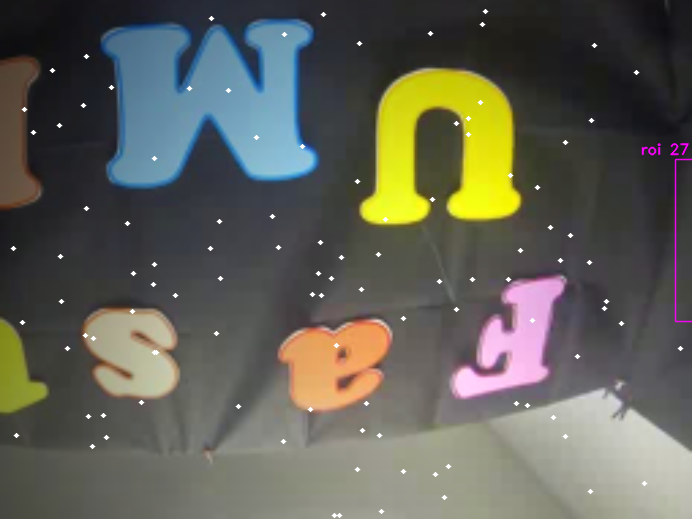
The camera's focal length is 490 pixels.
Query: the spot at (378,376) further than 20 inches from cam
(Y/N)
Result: Y.
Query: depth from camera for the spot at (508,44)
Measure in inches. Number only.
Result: 30.2
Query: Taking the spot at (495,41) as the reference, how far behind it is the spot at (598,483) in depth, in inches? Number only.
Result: 34.5
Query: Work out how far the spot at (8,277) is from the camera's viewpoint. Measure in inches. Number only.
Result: 28.9
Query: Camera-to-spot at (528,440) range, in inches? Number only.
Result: 86.8
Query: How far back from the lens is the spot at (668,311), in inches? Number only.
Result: 38.1
